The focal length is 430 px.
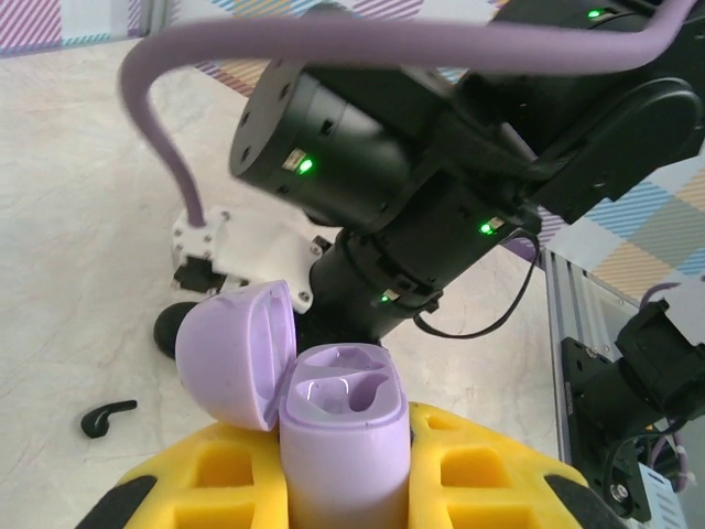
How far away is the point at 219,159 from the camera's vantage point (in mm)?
510

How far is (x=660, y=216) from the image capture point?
0.63 meters

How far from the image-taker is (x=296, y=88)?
13.4 cm

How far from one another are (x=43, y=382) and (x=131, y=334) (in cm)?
6.0

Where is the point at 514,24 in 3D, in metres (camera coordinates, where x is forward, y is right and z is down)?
(0.166, 0.065, -0.093)

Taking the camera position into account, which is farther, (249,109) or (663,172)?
(663,172)

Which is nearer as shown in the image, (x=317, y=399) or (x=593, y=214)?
(x=317, y=399)

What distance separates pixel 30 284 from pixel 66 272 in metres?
0.02

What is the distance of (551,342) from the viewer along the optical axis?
52.1 centimetres

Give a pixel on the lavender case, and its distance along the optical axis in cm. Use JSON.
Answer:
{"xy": [336, 435], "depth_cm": 5.8}

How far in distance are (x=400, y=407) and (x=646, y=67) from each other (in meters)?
0.14

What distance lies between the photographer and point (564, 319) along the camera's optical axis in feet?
1.86

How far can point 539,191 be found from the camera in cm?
15.5

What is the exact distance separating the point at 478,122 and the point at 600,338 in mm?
532

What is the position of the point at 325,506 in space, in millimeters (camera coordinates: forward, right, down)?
(60, -3, 34)

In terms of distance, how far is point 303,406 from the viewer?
2.51 inches

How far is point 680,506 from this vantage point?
0.41 metres

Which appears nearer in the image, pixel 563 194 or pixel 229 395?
pixel 229 395
